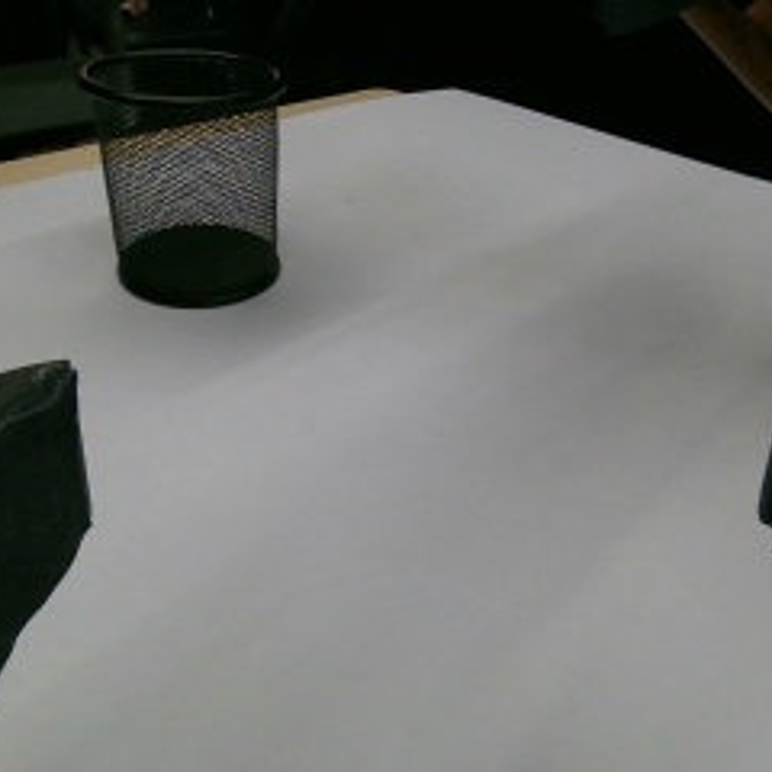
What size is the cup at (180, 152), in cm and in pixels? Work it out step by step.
Actual size: about 12.9 cm
Edges: (180, 49), (180, 307)
Size in the image = 307 - 49 = 258 px
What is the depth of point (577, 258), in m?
0.42
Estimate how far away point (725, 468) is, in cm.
27.2
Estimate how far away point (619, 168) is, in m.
0.55
